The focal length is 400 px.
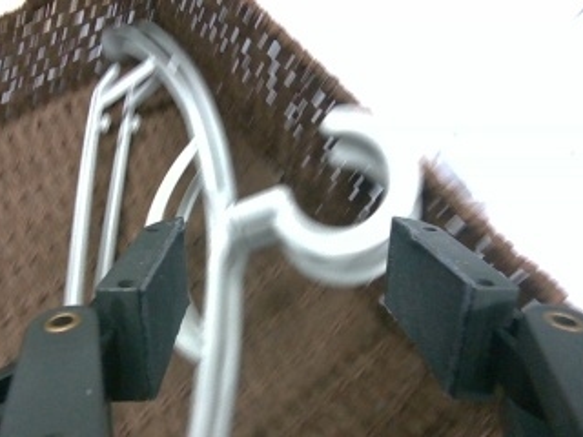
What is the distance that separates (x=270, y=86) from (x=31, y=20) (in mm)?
181

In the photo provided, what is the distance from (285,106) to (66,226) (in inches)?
6.49

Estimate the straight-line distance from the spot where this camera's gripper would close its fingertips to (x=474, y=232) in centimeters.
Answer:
8.4

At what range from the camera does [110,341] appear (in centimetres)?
6.6

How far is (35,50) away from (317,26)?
0.782 ft

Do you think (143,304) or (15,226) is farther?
(15,226)

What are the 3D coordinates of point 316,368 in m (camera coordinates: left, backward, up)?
(-0.014, -0.235, -0.089)

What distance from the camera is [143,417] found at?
21.3 centimetres

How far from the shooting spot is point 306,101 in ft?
0.682

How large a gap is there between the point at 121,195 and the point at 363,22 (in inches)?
10.82

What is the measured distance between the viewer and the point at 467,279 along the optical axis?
0.074m

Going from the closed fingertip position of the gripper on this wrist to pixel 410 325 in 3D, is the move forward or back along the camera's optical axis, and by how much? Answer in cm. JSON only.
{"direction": "back", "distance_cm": 2.2}

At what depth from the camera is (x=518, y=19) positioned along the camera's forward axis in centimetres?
40.1

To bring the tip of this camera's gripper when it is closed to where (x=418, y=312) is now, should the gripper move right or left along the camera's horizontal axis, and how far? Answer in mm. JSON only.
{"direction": "right", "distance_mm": 28}

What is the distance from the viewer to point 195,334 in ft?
0.742

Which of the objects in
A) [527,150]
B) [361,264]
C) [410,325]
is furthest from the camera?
[527,150]

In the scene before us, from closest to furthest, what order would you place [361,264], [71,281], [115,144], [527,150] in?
[361,264] → [71,281] → [115,144] → [527,150]

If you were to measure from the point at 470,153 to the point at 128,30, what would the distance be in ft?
0.945

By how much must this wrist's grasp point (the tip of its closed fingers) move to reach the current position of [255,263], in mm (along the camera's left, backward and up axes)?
(23, -145, -22)

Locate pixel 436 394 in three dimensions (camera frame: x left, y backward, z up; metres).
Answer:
(-0.083, -0.236, -0.102)

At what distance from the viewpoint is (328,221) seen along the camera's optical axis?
0.263 meters

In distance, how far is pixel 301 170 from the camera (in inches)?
10.16

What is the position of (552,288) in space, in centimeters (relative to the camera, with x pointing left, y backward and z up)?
(-9.0, -14.5, -2.4)

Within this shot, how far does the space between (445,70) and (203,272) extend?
0.910 ft

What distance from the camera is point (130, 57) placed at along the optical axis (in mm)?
308

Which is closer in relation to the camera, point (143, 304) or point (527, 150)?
point (143, 304)

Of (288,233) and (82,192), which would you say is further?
(82,192)
